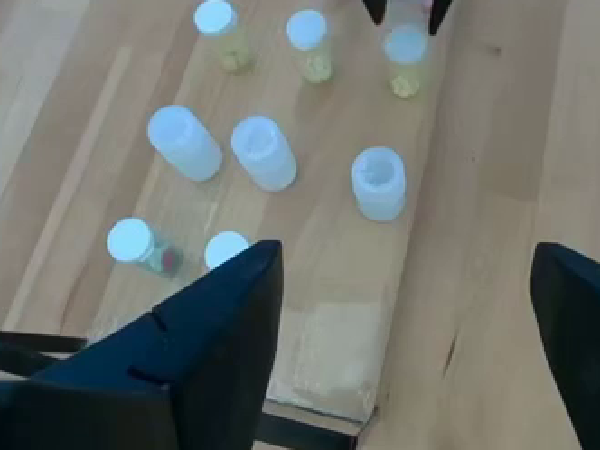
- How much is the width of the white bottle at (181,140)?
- 3.3 cm
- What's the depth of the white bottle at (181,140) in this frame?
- 37.1 cm
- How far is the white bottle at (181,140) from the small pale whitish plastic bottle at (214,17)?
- 9.1 cm
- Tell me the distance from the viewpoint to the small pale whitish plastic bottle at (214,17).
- 39.8 cm
